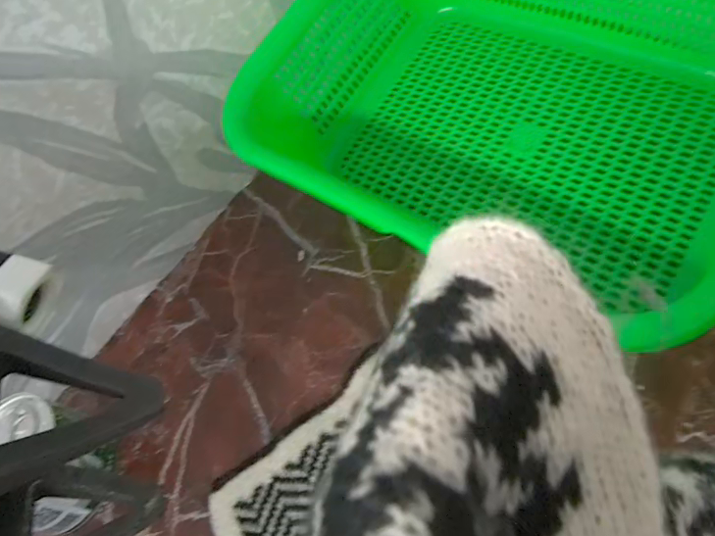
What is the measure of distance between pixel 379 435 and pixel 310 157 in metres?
0.462

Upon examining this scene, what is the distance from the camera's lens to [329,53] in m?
0.530

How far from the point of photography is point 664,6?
422mm

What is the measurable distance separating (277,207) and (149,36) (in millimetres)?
158

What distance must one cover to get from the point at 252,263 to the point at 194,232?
0.390 ft

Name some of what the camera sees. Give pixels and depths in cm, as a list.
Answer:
- basket (548, 145): 46.6 cm

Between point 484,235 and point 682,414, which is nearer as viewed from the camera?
point 484,235

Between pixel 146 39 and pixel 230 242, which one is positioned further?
pixel 230 242

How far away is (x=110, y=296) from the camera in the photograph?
0.618m

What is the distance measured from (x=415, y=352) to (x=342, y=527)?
0.022m

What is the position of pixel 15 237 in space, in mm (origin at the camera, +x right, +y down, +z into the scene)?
(-252, -27, 541)

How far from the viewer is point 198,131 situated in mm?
590

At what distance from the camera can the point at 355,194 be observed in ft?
1.309

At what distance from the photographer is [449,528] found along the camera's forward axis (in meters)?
0.079

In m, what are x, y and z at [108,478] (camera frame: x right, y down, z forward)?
(-0.119, 0.093, 0.366)

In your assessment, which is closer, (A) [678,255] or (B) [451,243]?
(B) [451,243]

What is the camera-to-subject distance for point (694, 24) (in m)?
0.415

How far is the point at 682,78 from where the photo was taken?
1.440 ft
